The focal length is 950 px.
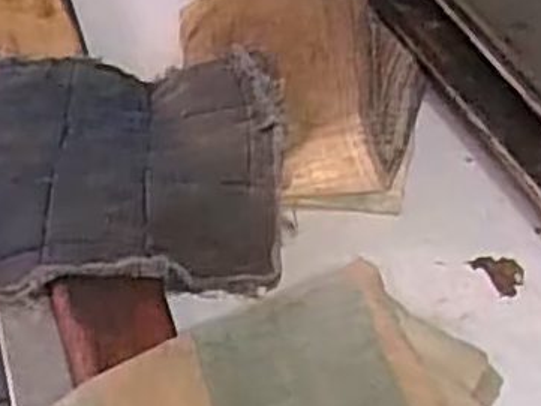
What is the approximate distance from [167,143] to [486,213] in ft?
0.602

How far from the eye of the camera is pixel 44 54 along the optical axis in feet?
1.923

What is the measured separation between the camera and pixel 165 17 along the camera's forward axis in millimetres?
757

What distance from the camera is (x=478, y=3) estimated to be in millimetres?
659

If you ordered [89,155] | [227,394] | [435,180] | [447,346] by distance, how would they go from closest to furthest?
[227,394], [447,346], [89,155], [435,180]

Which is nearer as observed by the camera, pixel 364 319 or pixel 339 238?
pixel 364 319

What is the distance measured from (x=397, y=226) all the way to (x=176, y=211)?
129 mm

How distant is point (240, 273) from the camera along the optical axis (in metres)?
0.485

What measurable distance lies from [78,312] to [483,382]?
19.3 cm

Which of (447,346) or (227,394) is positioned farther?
(447,346)

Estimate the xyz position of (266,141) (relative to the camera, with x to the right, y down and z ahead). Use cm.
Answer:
(-0.2, -3.4, 52.2)

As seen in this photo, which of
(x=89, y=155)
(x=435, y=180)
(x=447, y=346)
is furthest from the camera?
(x=435, y=180)

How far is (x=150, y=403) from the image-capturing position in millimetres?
398

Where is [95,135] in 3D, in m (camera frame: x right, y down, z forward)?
(-0.095, -0.037, 0.526)

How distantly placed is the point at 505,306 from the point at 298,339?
0.421 ft

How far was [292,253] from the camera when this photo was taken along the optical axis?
1.671 feet

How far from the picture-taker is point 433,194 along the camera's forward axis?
56.1 cm

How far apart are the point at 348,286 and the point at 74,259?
13.1 cm

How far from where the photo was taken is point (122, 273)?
1.505 feet

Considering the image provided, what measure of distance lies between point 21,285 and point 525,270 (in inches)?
10.28

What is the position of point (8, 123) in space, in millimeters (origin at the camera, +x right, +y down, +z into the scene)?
(-143, -43, 531)

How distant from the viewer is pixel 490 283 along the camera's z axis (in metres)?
0.506

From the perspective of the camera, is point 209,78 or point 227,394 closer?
point 227,394
